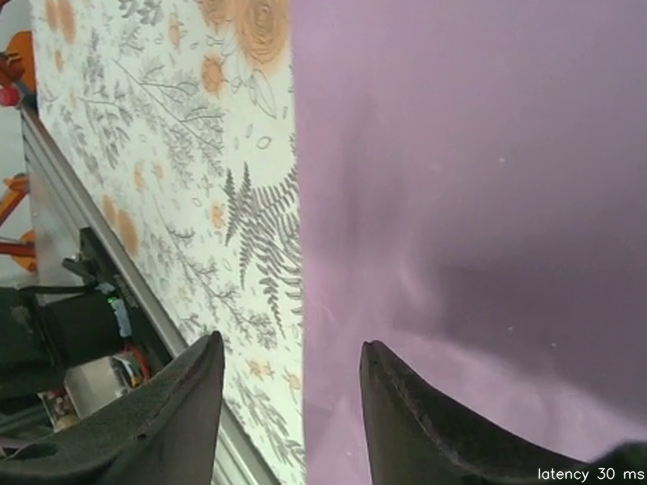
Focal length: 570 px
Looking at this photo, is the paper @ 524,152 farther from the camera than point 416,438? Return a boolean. true
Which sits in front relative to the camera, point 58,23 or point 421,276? point 421,276
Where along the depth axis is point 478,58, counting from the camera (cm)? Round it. 18 cm
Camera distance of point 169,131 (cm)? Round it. 36 cm
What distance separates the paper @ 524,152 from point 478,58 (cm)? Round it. 3 cm
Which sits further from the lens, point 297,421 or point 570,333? point 297,421
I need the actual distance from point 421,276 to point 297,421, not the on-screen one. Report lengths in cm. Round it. 15 cm
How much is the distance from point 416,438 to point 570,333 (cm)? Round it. 11 cm
